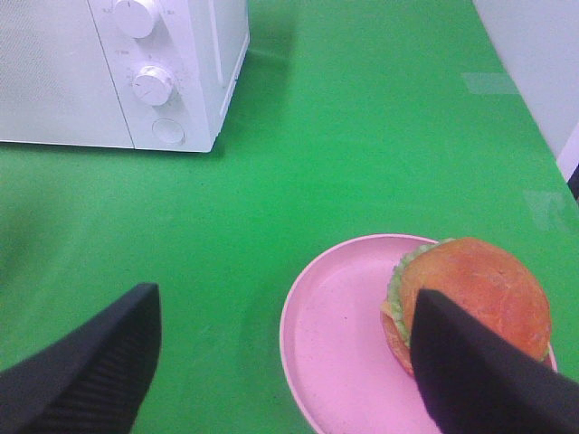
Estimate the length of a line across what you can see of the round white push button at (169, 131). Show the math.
Real size ≈ 3.5 cm
Edges: (153, 123), (183, 138)
Size in the image = √((183 − 153)² + (138 − 123)²) = 34 px
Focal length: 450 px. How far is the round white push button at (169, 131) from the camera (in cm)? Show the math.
Depth = focal length × real size ÷ size in the image = 450 × 3.5 ÷ 34 = 46.3 cm
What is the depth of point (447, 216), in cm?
45.7
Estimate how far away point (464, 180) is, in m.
0.491
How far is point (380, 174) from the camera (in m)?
0.505
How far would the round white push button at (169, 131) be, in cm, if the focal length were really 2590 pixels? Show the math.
Depth = focal length × real size ÷ size in the image = 2590 × 3.5 ÷ 34 = 266.6 cm
